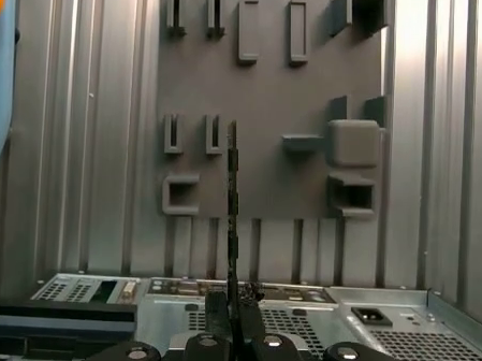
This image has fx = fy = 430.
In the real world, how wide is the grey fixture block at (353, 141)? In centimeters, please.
~3.1 cm
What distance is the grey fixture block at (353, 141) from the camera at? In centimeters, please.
~25.3 cm
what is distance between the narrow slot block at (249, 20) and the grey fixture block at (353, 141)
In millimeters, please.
~175 mm
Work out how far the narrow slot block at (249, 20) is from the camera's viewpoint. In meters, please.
~0.384 m
